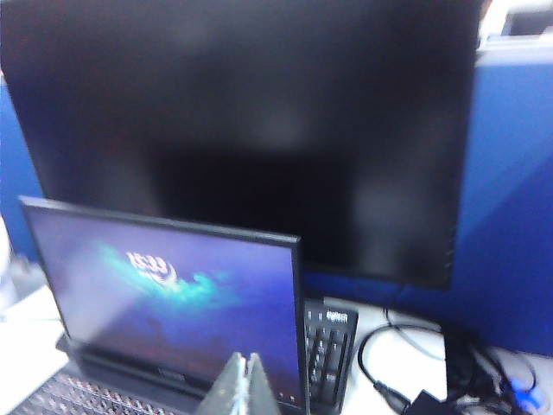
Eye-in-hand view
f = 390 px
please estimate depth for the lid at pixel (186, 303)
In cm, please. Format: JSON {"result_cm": 43.6}
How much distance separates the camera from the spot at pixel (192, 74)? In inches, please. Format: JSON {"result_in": 18.1}
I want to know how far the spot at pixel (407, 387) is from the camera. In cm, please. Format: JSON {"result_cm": 50.7}
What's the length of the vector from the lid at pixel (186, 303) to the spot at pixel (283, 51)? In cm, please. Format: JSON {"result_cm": 29.1}
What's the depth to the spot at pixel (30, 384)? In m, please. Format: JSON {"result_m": 0.546}
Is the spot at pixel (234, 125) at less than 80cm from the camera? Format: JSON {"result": true}
